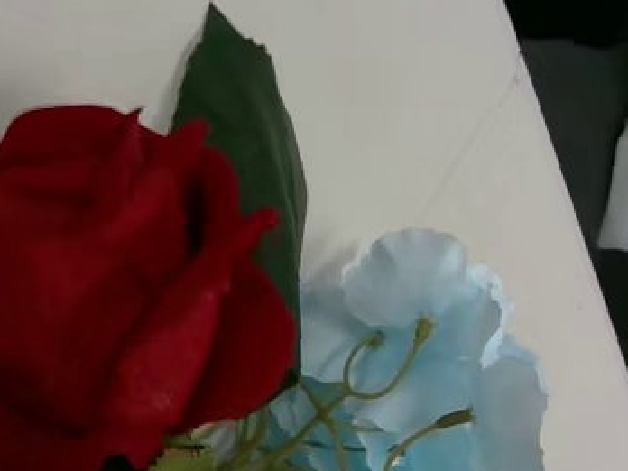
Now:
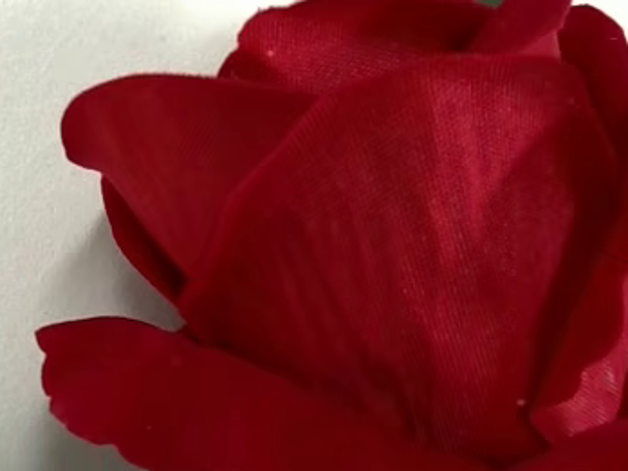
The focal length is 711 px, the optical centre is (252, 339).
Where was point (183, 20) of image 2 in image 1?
out of view
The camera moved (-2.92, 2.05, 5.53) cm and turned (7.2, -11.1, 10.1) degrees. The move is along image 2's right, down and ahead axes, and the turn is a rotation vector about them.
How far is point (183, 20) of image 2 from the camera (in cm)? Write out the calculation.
Match in image 1: out of view, so can't triangulate
Depth by eye: about 11.9 cm
